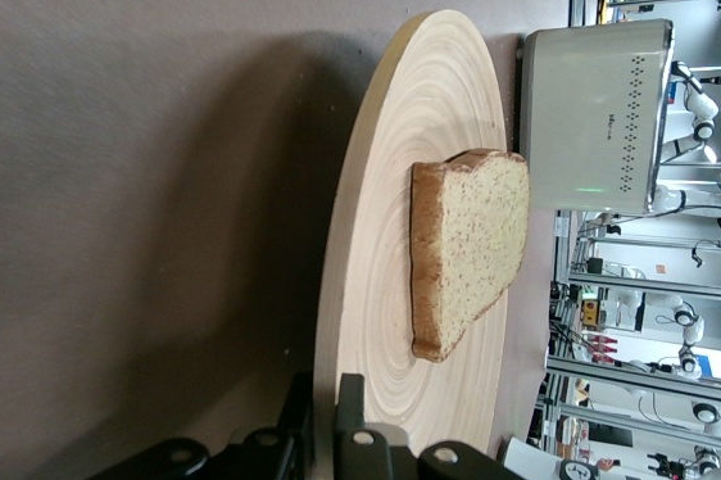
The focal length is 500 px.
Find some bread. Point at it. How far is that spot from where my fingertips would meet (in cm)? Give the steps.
Where the fingertips would meet: pixel (326, 422), depth ~ 16.4 cm
Bread: pixel (470, 199), depth ~ 25.6 cm
Forward = object depth - fingertip depth = 25.6 - 16.4 = 9.2 cm
Right of the fingertips ~ 6.8 cm
Down from the fingertips ~ -8.0 cm
Straight-line distance = sqrt(forward**2 + right**2 + down**2) = sqrt(9.2**2 + 6.8**2 + (-8.0)**2) = 14.0 cm
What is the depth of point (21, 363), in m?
0.122
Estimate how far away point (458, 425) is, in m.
0.316
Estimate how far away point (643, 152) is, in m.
0.627
